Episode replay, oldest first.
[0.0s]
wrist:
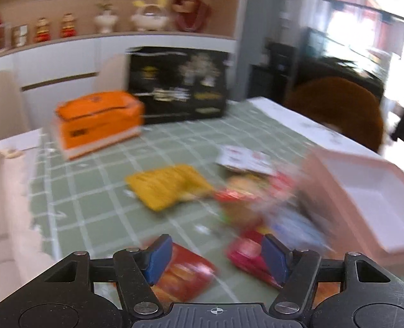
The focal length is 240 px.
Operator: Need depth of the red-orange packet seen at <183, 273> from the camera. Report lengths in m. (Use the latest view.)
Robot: Roughly 0.189 meters.
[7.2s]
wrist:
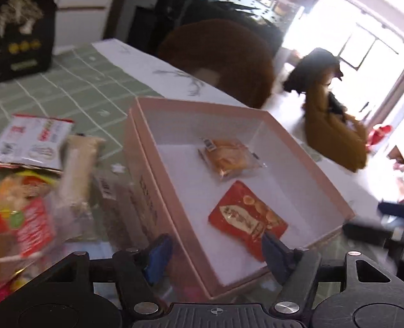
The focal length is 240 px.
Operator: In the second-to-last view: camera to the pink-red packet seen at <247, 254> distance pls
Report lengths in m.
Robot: Roughly 0.213 meters.
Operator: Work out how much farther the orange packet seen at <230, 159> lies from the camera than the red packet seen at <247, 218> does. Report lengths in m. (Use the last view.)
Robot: Roughly 0.059 meters.
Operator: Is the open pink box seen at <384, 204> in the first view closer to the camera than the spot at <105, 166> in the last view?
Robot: No.
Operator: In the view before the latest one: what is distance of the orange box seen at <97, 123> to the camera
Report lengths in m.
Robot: Roughly 0.357 meters.
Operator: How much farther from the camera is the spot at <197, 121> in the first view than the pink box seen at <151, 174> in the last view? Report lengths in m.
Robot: 0.355 meters.
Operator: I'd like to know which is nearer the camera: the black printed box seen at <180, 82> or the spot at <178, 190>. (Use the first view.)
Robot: The spot at <178, 190>.
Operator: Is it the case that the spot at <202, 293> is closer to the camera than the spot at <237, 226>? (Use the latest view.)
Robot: Yes.
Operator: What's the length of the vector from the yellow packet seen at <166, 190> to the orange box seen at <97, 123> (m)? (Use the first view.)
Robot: Roughly 0.182 meters.
